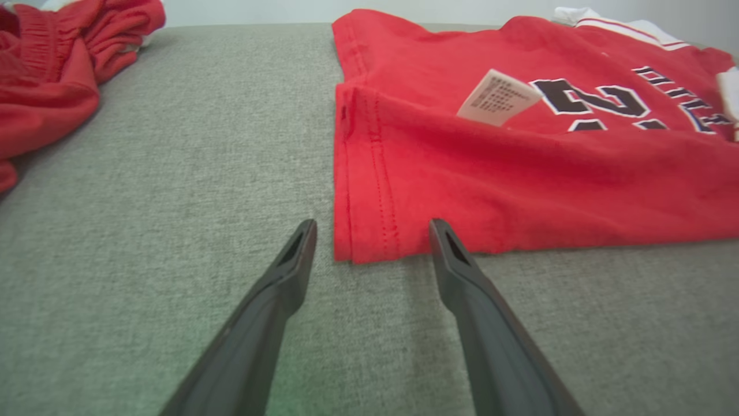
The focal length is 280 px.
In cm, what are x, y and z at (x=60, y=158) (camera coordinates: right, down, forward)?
(-15.4, -2.1, 13.3)

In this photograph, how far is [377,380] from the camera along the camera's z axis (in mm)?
86

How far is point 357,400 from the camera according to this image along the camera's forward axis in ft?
0.274

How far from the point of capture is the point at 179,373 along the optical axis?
0.084m

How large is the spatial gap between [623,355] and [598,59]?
218mm

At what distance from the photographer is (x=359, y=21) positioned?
0.218 m

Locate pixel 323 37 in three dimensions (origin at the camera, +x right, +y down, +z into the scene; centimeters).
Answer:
(-3.7, -14.2, 24.2)

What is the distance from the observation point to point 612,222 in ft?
0.391

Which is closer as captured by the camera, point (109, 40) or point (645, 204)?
point (645, 204)

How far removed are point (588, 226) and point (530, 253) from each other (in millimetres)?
28

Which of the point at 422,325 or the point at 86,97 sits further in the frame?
the point at 86,97

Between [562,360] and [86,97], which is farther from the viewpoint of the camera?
[86,97]

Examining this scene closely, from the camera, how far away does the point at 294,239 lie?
0.304ft

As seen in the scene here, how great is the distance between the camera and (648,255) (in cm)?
11.9

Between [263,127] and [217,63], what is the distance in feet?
0.308

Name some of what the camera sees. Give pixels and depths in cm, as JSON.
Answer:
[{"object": "white tag", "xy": [497, 99], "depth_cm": 12.0}]

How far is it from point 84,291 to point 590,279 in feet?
0.633

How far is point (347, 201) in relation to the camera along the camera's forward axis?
12.0cm
